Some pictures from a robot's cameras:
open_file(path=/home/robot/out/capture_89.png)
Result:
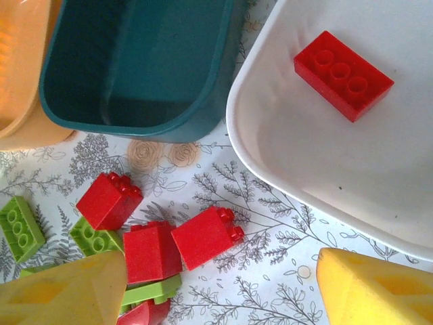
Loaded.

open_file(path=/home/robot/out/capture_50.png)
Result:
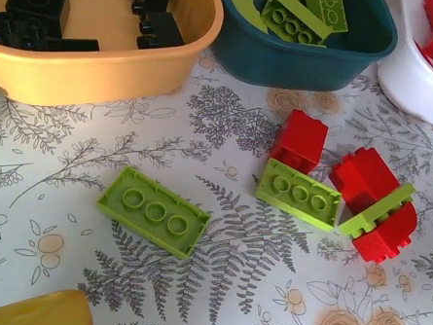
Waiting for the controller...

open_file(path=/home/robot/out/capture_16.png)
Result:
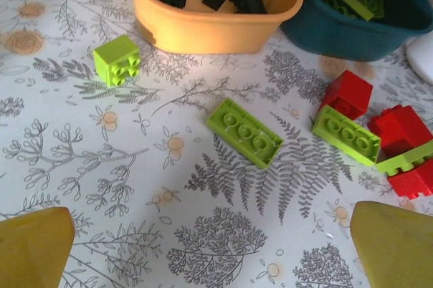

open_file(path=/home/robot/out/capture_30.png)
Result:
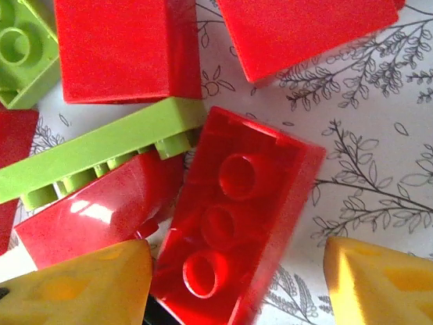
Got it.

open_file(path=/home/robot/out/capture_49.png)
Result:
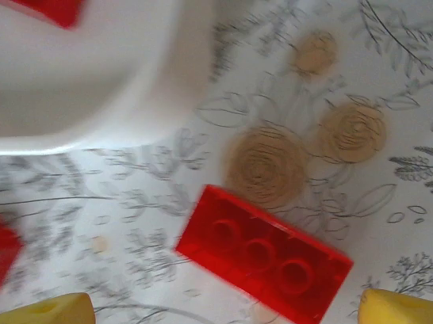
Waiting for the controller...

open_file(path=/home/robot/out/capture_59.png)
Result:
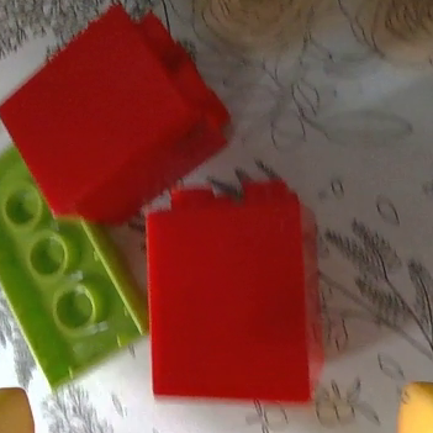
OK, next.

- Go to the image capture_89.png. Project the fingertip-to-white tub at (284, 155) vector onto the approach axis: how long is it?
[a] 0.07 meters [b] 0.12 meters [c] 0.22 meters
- [b] 0.12 meters
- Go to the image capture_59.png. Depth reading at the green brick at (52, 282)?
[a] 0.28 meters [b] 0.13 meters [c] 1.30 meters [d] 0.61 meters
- [b] 0.13 meters
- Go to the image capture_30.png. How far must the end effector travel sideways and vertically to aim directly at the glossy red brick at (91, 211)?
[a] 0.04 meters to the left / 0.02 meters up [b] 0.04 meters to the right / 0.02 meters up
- [a] 0.04 meters to the left / 0.02 meters up
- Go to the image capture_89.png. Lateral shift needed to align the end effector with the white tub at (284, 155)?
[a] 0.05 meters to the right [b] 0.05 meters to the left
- [a] 0.05 meters to the right
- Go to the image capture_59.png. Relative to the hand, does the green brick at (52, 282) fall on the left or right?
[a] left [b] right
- [a] left
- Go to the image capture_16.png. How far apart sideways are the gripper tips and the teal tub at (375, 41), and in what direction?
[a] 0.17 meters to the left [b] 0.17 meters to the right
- [b] 0.17 meters to the right
